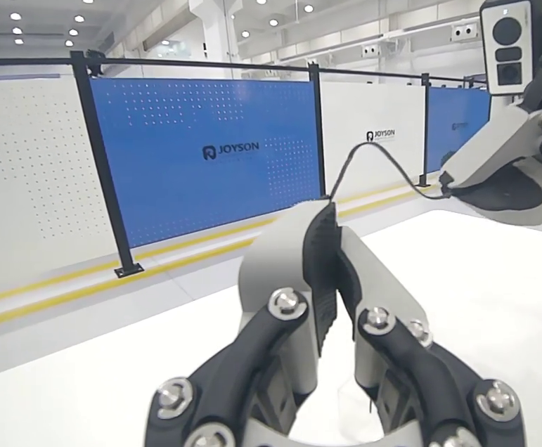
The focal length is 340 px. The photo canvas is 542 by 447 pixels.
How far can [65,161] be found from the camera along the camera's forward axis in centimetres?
183.5

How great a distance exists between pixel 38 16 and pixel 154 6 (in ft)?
6.445

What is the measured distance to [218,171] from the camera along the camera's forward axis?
2.279m

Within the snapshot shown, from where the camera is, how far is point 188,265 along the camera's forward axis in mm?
2155

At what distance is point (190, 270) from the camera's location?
2.065 m

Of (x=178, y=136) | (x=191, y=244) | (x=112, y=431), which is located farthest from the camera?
(x=191, y=244)

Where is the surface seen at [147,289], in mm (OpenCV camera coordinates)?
(-646, 353, 1897)

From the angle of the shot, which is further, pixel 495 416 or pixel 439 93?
pixel 439 93

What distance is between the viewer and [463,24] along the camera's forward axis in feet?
15.658

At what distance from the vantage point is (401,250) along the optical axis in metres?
0.569

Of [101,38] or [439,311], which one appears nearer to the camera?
[439,311]

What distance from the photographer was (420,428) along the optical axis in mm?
62

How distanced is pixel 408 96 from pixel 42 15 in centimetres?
636.7

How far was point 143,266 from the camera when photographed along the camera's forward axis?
214.9 centimetres

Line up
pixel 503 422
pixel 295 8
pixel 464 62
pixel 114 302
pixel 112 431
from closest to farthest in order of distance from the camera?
pixel 503 422 < pixel 112 431 < pixel 114 302 < pixel 464 62 < pixel 295 8

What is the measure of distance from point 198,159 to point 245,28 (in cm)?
512.2

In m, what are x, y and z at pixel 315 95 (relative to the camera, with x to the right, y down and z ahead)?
(0.334, -0.954, 2.490)

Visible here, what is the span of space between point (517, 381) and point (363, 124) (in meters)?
2.760

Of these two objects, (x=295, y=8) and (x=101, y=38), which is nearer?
(x=295, y=8)

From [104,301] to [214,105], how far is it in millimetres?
1278

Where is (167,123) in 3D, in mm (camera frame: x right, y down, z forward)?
(-592, -582, 2064)

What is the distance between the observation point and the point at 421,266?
1.666 feet

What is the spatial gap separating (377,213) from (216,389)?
2.752m
